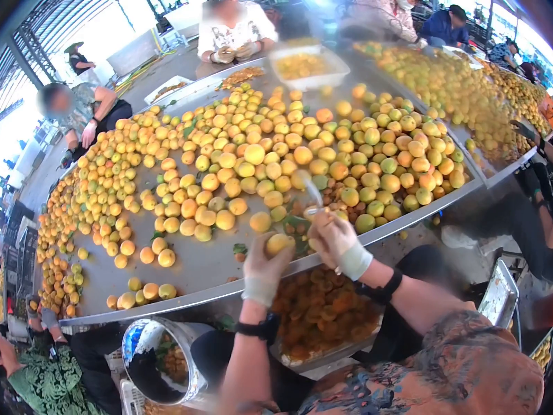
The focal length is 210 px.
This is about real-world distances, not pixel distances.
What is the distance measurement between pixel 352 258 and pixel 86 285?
1.12 metres

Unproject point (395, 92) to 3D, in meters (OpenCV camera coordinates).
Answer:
(0.482, -0.474, 0.675)

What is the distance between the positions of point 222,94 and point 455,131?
103.0 centimetres

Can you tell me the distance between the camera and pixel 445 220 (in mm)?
715

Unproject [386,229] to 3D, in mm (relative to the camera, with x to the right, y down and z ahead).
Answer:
(256, 48, 446)

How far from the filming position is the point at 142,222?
0.67m

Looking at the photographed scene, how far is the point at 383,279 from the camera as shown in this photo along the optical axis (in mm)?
304

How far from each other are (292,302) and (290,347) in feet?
0.50

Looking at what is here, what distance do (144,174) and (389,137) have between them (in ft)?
2.94

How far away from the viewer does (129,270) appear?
0.55 metres

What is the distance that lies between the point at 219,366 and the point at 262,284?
0.22 metres

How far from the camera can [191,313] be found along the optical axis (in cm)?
79.6

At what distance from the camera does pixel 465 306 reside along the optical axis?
0.23 meters

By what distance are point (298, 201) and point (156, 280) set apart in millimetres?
471

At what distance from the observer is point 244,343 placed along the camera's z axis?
1.015 ft

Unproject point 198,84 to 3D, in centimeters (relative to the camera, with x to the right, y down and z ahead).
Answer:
(-42.2, -68.3, 97.9)

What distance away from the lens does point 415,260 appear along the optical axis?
386 mm

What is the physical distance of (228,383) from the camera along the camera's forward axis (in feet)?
0.91
